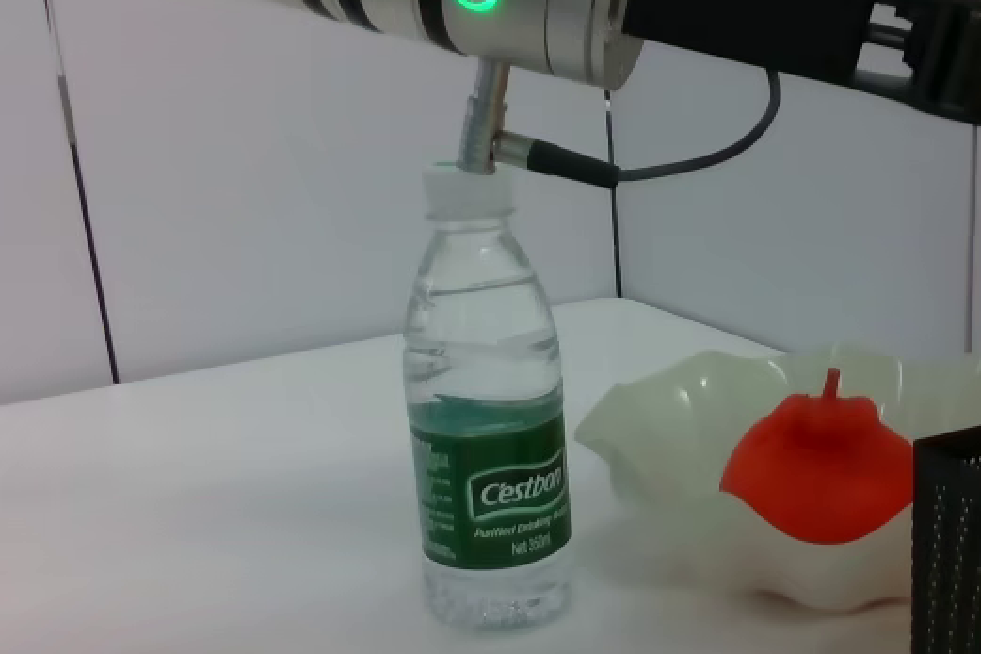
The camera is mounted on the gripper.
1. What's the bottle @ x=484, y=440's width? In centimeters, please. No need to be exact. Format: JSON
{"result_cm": 6}
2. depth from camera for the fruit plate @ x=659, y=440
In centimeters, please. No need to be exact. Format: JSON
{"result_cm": 54}
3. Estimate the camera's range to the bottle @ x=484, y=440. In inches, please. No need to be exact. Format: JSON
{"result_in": 16}
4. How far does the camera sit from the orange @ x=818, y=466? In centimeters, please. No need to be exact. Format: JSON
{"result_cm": 45}
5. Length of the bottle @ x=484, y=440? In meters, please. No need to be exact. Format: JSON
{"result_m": 0.17}
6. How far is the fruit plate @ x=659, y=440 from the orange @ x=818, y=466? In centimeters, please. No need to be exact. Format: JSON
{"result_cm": 11}
